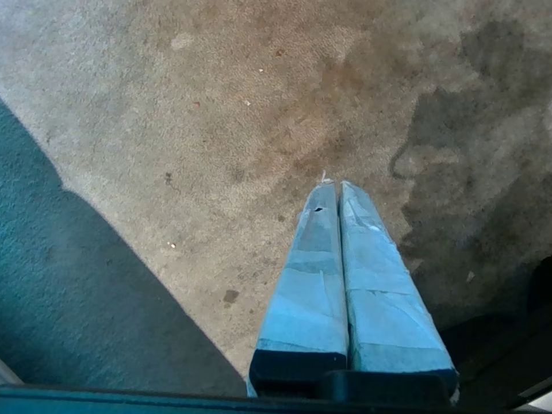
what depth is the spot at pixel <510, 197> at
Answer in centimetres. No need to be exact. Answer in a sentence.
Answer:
In camera coordinates, the spot at pixel <510, 197> has a depth of 46 cm.
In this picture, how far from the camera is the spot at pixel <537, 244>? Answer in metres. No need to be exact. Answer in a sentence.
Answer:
From where the picture was taken, the spot at pixel <537, 244> is about 0.47 m away.
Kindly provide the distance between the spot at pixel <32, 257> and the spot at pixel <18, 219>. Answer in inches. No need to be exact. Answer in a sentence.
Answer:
The 3D distance between the spot at pixel <32, 257> and the spot at pixel <18, 219> comes to 2 in.
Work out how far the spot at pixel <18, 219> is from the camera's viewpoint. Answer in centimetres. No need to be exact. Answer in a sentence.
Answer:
The distance from the camera to the spot at pixel <18, 219> is 54 cm.
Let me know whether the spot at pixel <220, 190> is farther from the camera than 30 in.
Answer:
Nope.
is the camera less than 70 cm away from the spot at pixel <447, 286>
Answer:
Yep.
